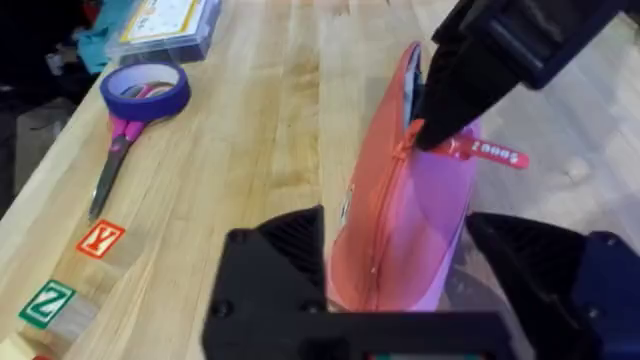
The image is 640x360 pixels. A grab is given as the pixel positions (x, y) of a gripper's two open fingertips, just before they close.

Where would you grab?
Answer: [[85, 286], [144, 224]]

